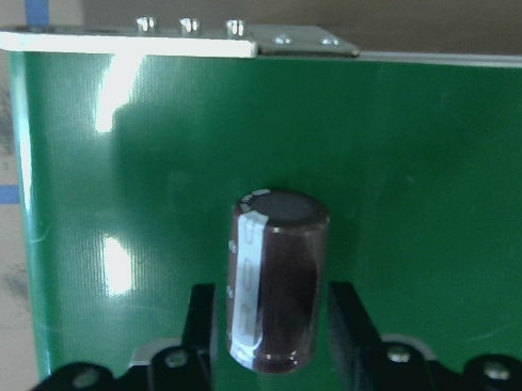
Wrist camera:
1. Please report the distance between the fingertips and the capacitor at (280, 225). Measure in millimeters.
34 mm.
